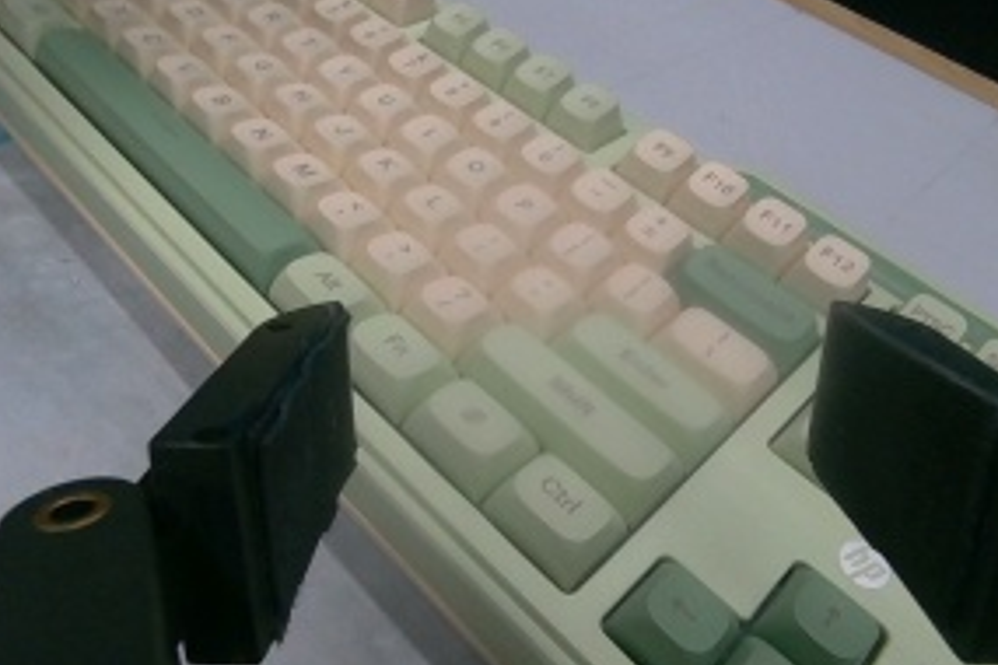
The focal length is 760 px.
<question>Would denying that the spacebar is to the left of the Ctrl key at (x=558, y=519) be a mistake?</question>
<answer>yes</answer>
<question>Which of the Ctrl key at (x=558, y=519) or the spacebar sits with a smaller gap to the image's upper border?</question>
<answer>the spacebar</answer>
<question>Which image half, left or right, should the arm drop a lid in so it shares a side with the spacebar?</question>
<answer>left</answer>
<question>Sweeping upward from the bottom border of the picture, would the Ctrl key at (x=558, y=519) be reached before the spacebar?</question>
<answer>yes</answer>
